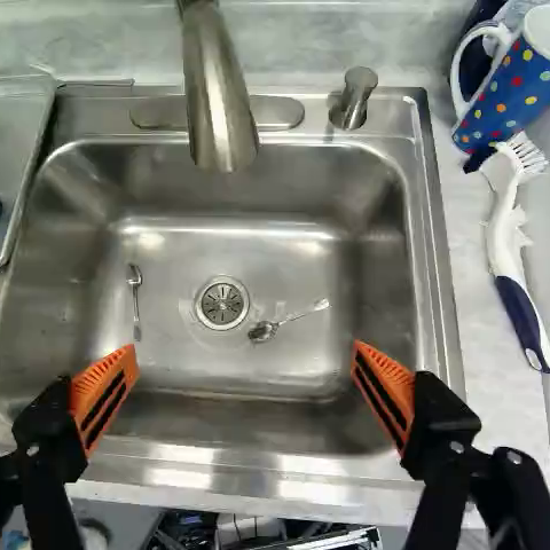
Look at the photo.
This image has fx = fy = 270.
1. Compute the position of the drain relative to the camera in cm. Axis convention: x forward, y left, z up.
(57.6, 4.3, -3.8)
